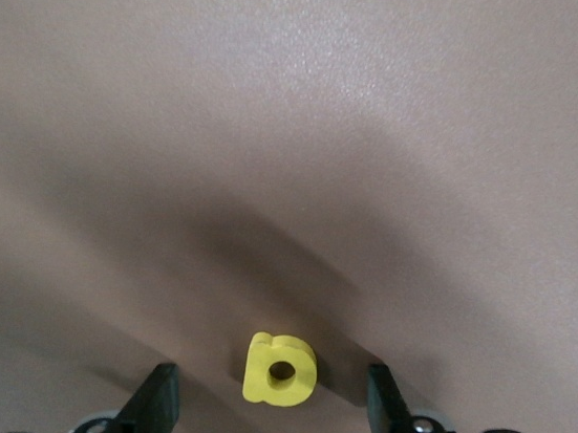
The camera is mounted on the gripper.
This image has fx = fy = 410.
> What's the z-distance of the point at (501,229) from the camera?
Its depth is about 5.3 inches.
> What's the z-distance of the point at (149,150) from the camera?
Its depth is about 5.1 inches.
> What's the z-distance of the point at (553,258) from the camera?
Its depth is about 5.3 inches.
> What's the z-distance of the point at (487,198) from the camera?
Its depth is about 5.2 inches.
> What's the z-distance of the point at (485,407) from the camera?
Its depth is about 5.9 inches.
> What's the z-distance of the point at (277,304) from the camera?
Its depth is about 5.6 inches.
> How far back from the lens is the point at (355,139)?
5.0 inches or so.
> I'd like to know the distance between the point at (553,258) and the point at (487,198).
Looks like 1.3 inches.
